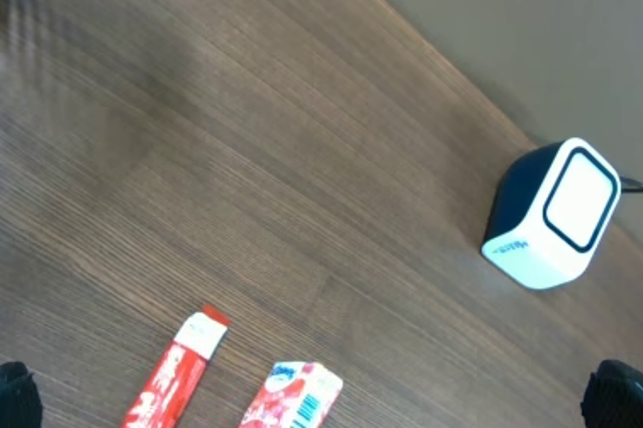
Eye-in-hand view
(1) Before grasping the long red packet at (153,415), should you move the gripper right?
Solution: no
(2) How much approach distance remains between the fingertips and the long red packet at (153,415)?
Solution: The long red packet at (153,415): 166 mm.
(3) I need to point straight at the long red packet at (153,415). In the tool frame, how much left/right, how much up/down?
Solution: Shift 96 mm to the left and 189 mm down.
